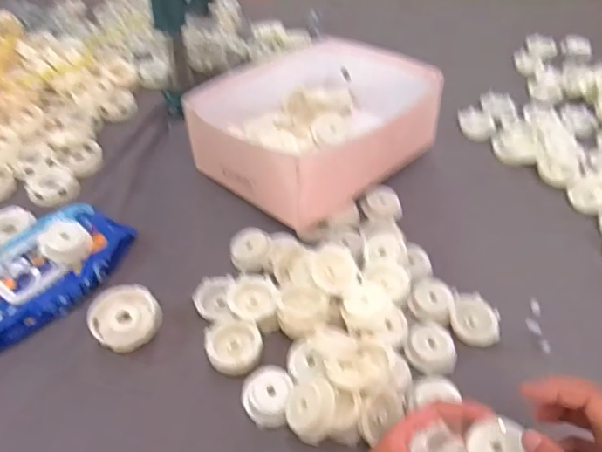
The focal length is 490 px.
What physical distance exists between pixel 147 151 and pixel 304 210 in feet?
0.96

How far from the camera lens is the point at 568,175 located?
2.347 ft

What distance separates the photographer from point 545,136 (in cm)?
76.2

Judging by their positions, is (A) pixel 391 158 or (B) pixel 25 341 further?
(A) pixel 391 158

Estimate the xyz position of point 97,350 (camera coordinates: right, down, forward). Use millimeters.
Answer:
(-214, 130, 510)

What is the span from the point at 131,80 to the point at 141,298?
47.4 centimetres

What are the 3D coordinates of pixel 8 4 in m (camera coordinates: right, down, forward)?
(-0.559, -0.422, 0.927)

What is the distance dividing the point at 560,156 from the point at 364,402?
1.693 ft

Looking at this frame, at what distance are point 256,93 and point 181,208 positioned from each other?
225 mm

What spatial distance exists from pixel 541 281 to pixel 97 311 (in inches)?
20.33

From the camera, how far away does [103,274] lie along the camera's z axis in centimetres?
55.8

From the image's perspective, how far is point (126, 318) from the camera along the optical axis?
511 millimetres

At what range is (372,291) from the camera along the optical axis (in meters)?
0.51

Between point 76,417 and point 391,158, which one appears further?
point 391,158

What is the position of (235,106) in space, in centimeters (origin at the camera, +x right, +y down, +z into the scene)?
(-9.9, -17.9, 73.1)

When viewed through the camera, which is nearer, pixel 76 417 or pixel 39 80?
pixel 76 417

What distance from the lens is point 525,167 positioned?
2.410ft

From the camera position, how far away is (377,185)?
678mm

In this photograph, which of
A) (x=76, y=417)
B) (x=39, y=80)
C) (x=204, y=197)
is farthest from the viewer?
(x=39, y=80)

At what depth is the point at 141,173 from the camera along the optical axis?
2.303 ft

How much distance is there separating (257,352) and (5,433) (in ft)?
0.84

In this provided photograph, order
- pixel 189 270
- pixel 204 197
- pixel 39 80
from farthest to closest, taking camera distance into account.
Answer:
pixel 39 80 > pixel 204 197 > pixel 189 270

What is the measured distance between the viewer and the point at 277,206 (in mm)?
604
